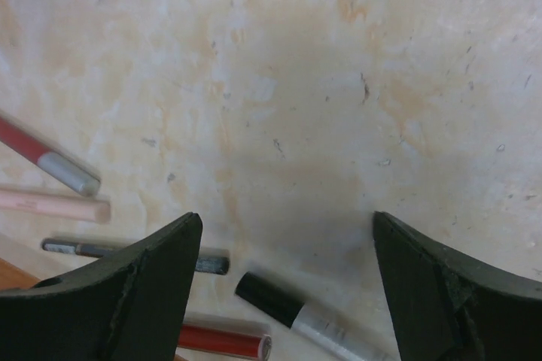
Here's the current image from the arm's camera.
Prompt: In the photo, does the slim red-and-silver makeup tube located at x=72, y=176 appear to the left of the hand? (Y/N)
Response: Y

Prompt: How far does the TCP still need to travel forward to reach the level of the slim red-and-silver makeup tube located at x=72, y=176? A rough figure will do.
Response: 2 inches

